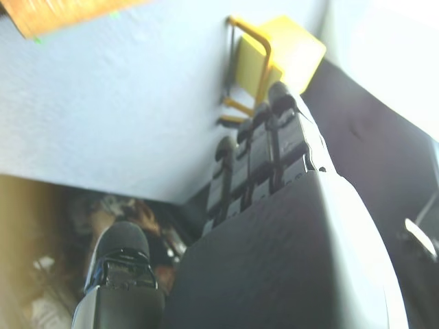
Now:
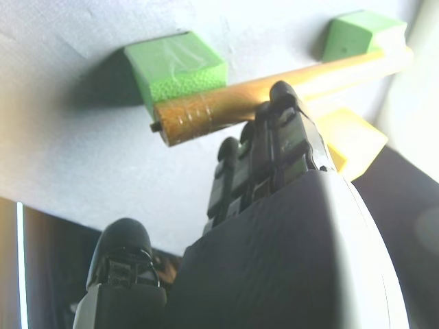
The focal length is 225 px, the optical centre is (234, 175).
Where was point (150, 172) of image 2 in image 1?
[51, 97]
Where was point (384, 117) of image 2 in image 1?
[327, 28]
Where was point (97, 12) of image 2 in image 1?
out of view
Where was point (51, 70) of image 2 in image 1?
out of view
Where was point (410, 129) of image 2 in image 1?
[352, 39]
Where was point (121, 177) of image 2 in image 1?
[13, 106]
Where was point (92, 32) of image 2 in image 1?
out of view
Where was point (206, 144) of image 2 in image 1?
[118, 58]
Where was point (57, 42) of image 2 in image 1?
out of view
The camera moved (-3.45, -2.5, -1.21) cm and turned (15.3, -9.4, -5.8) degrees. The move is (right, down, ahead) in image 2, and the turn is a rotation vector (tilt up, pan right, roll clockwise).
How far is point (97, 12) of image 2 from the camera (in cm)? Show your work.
Match in image 1: out of view, so can't triangulate
Depth ≈ 15.8 cm
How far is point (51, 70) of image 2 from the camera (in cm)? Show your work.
Match in image 1: out of view, so can't triangulate
Depth ≈ 16.5 cm
